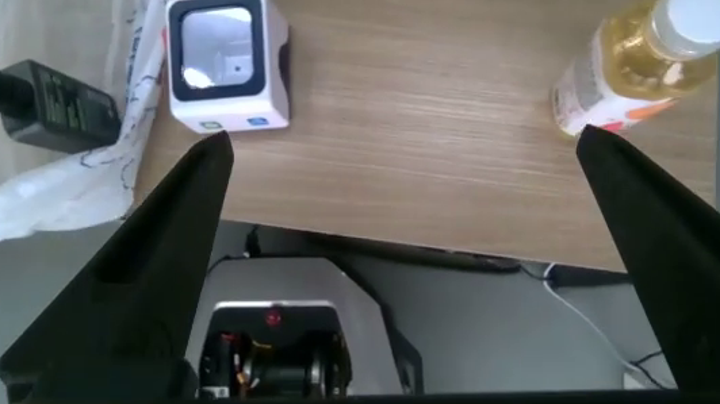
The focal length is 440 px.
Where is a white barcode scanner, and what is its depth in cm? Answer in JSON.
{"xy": [229, 57], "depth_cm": 37.4}
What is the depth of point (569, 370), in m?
0.999
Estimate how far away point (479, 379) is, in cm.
101.4
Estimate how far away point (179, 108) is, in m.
0.378
